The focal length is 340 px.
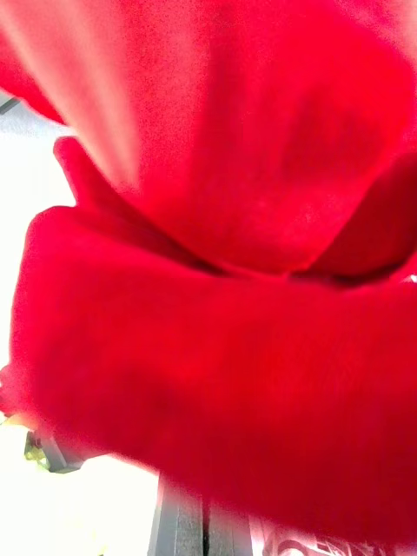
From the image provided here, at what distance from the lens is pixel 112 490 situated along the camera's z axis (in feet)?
1.633

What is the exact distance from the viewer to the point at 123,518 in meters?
0.488

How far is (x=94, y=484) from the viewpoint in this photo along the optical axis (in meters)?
0.478
